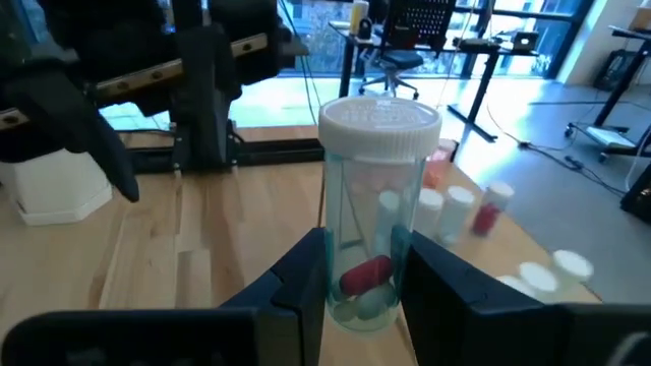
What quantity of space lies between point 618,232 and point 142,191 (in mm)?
2589

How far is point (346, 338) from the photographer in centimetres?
40.8

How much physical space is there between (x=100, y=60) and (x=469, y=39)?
113.28 inches

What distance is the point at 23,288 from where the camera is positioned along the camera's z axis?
1.355 feet

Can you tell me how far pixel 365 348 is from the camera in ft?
1.31

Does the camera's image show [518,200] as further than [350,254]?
Yes

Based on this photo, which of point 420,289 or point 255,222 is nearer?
point 420,289

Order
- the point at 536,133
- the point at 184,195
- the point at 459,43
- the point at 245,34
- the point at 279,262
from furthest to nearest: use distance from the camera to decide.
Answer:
the point at 536,133
the point at 459,43
the point at 184,195
the point at 245,34
the point at 279,262

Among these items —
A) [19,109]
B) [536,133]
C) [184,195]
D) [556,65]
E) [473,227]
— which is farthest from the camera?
[556,65]

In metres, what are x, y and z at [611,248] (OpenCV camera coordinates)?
(1.627, 0.383, 1.900)

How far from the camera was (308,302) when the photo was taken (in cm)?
6.8

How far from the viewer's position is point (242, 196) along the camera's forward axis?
61.5cm

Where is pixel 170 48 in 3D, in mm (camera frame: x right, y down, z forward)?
(-102, -85, 205)

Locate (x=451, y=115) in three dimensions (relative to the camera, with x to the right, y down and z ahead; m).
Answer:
(1.210, -0.690, 3.359)

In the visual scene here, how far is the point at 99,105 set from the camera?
0.632ft

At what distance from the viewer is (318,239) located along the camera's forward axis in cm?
9.4

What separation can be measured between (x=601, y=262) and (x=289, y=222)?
6.602ft

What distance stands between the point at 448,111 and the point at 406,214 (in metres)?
3.65

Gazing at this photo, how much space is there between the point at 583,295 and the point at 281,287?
35.6cm

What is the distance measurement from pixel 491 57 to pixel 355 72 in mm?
1377

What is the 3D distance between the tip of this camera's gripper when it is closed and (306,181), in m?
0.57

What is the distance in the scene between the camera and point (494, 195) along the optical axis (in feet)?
1.10

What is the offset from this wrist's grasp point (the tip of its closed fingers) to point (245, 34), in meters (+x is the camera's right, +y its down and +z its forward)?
(-0.069, -0.119, 0.111)

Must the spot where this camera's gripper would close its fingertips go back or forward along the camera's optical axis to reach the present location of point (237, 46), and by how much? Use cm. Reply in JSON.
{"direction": "forward", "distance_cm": 11.2}

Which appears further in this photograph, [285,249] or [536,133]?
[536,133]

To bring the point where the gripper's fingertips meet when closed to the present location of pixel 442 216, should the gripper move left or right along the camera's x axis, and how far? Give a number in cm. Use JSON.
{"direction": "right", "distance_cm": 10.0}

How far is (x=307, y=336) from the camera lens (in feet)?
0.22
